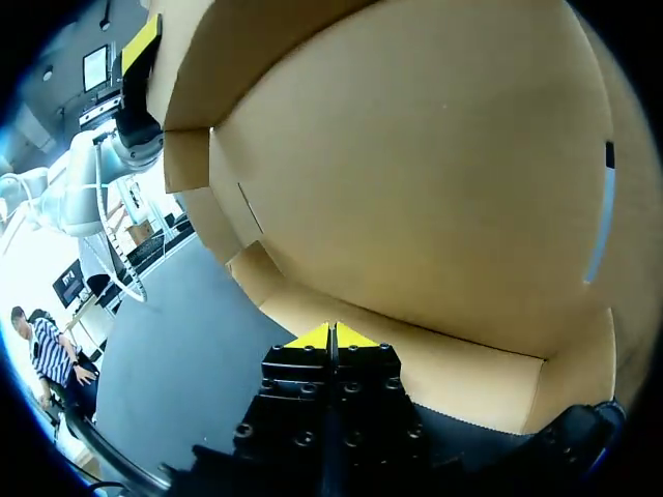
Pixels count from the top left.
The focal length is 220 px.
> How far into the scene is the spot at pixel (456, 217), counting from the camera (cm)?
6.0
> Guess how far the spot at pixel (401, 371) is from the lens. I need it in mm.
83
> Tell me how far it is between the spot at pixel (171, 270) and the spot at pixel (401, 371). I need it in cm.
46.2
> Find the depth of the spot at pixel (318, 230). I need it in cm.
11.4
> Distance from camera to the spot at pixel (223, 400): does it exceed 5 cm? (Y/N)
Y
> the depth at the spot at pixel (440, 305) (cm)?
8.4
